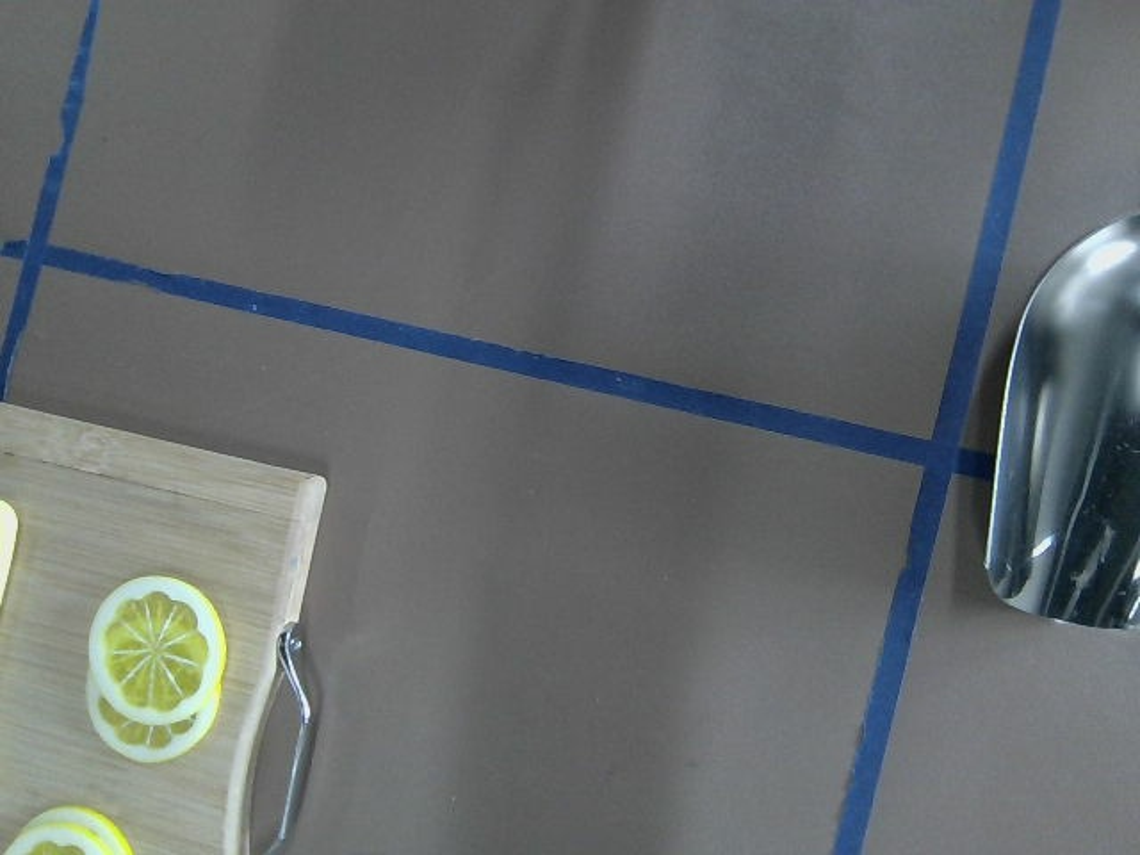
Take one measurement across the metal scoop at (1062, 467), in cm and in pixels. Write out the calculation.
Real size ≈ 12.7 cm
Opposite edges: (1062, 255), (1062, 620)
Size in the image = 620 − 255 = 365 px
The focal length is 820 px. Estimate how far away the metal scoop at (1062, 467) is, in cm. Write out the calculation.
Depth = focal length × real size ÷ size in the image = 820 × 12.7 ÷ 365 = 28.5 cm
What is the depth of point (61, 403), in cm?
36.9
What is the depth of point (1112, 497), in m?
0.280
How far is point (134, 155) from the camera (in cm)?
36.9
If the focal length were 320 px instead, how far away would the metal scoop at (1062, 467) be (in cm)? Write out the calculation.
Depth = focal length × real size ÷ size in the image = 320 × 12.7 ÷ 365 = 11.1 cm
